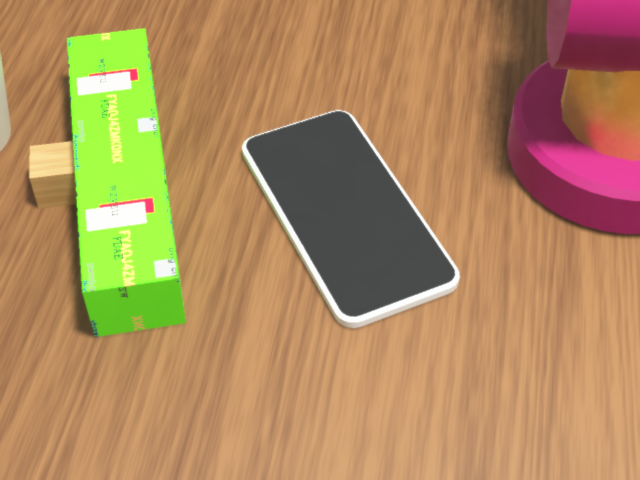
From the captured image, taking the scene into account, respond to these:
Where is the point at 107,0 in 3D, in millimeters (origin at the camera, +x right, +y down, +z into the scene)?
(-145, -163, 733)

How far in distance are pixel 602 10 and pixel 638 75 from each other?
0.06 m

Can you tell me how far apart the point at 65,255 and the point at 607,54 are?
30.3 cm

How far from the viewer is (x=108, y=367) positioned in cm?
54.2

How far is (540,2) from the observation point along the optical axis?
0.73 metres

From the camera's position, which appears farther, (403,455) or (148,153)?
(148,153)

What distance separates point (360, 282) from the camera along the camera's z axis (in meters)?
0.57

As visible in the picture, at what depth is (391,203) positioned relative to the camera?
0.60 metres

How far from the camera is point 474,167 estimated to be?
0.63 metres

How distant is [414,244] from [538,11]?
23.2 cm

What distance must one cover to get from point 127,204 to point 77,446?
127 mm

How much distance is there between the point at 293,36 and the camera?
2.325ft

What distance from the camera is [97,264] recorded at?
0.53 meters

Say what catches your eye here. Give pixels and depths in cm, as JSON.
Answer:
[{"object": "cube", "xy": [53, 174], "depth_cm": 59.4}]

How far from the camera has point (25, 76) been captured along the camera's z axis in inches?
26.91

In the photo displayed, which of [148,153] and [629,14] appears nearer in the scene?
[629,14]

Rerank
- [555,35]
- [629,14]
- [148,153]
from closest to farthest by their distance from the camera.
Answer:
[629,14] → [555,35] → [148,153]

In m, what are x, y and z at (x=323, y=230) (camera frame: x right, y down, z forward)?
(0.002, -0.005, 0.590)
